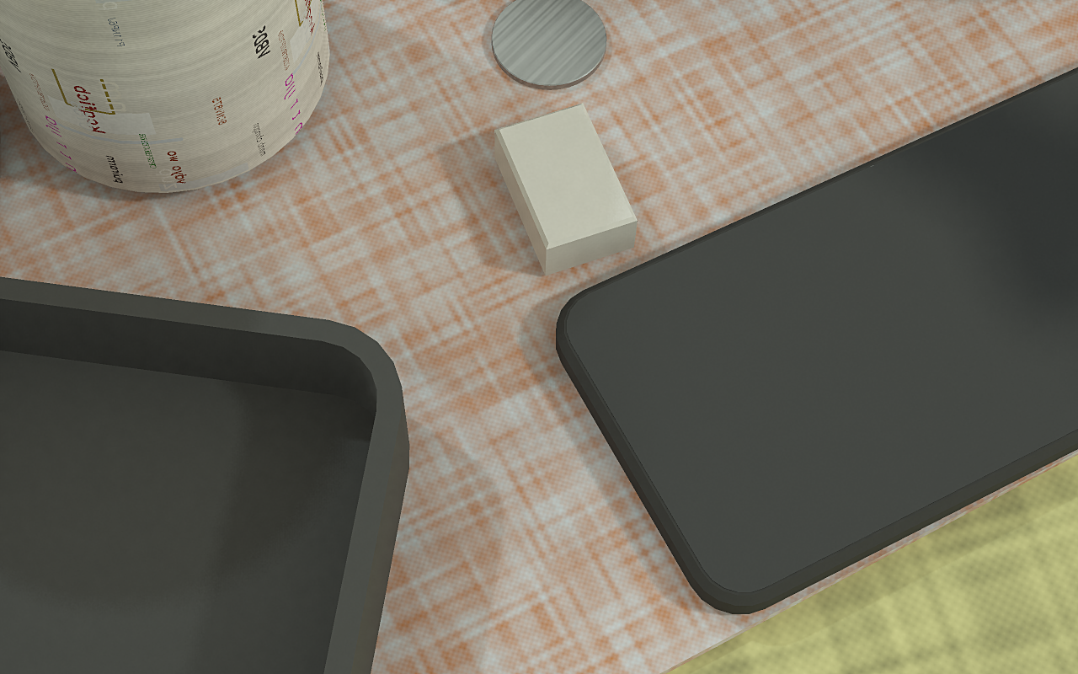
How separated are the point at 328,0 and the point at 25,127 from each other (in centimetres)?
7.1

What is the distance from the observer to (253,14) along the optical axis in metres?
0.315

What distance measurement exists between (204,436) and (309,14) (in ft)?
0.281

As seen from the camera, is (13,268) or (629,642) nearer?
(629,642)

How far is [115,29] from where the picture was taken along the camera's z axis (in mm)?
302

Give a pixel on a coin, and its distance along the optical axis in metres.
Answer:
(548, 42), 0.373 metres

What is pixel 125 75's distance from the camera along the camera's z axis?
0.314 metres

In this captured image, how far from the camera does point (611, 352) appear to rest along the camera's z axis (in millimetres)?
332

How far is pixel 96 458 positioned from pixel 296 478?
38 millimetres

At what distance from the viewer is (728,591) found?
1.020ft

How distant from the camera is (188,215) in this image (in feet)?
1.163

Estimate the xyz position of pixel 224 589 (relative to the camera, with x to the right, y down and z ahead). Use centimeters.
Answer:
(-5.8, 4.6, 31.5)

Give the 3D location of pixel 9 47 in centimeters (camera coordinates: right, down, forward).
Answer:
(-9.8, -5.4, 31.8)

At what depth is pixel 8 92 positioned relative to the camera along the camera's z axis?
0.368 metres

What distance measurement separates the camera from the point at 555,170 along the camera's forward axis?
346mm

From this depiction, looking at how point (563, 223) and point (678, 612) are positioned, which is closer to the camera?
point (678, 612)

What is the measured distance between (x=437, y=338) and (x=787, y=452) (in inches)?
2.88

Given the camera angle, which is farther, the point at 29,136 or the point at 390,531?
the point at 29,136
